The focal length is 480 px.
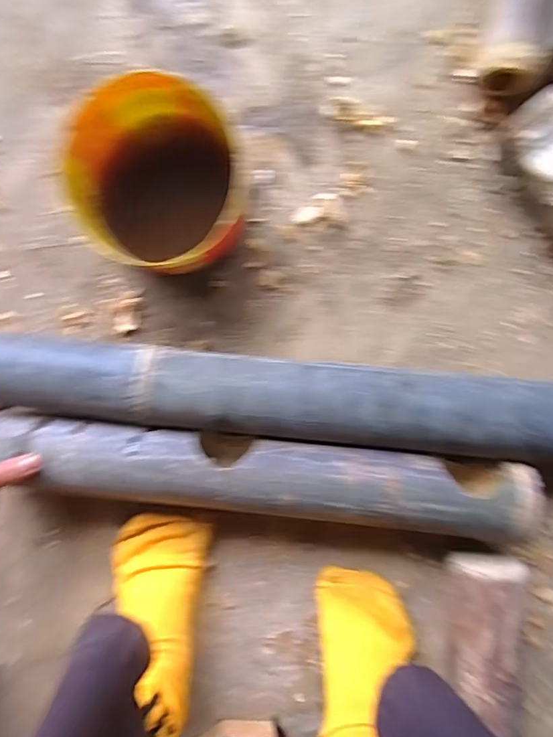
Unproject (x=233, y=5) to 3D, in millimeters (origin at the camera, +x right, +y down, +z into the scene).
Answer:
(-42, -354, 466)

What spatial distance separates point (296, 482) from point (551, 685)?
330mm

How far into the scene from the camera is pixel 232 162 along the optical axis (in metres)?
0.387

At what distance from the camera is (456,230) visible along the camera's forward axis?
48.3 centimetres

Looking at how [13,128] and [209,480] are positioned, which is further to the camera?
[13,128]

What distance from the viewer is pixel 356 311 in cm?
48.8

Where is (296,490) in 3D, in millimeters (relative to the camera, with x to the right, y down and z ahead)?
(17, 108, 432)

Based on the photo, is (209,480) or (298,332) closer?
(209,480)

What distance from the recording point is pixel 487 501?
0.425 m

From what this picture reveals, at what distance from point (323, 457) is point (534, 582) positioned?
0.833ft

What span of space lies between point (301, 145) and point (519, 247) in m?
0.234

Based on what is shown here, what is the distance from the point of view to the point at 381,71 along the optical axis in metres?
0.470

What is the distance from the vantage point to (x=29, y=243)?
0.487 meters

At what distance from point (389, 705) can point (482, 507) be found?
0.171 meters

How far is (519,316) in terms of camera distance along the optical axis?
0.483 metres

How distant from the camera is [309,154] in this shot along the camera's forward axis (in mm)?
477

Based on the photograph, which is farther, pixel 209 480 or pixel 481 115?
pixel 481 115

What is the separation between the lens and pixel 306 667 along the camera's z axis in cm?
49.6

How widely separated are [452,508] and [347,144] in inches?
13.88

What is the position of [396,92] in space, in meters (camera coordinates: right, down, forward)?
(0.116, -0.268, 0.473)

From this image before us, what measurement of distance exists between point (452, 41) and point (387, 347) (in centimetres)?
29.7
